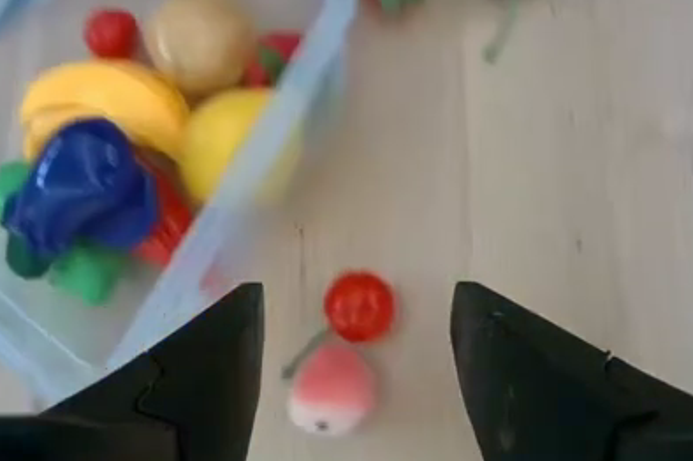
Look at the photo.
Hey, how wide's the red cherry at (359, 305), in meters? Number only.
0.025

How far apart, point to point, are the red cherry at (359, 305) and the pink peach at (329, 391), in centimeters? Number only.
3.1

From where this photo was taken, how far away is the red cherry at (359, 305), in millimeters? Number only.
198

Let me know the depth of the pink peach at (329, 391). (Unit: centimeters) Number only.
18.9

